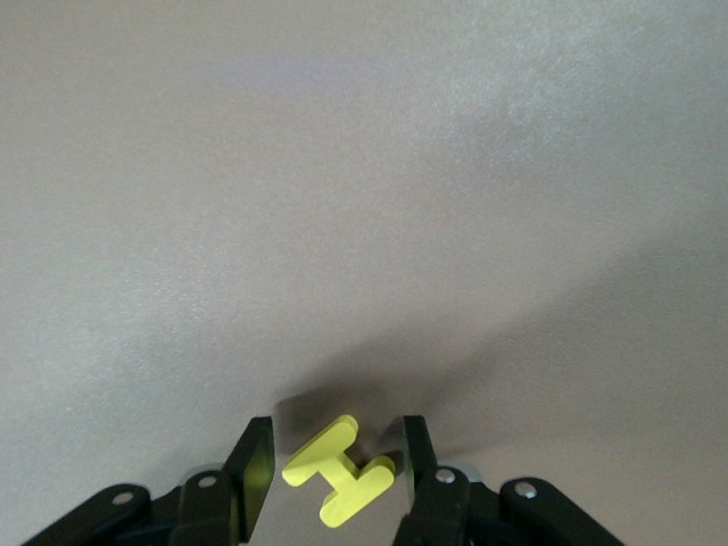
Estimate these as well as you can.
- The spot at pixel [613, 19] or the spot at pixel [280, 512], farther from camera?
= spot at pixel [280, 512]
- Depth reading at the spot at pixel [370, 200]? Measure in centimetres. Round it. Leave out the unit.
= 15
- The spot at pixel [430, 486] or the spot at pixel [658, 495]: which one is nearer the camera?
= spot at pixel [430, 486]
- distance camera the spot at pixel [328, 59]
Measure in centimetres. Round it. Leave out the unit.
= 15
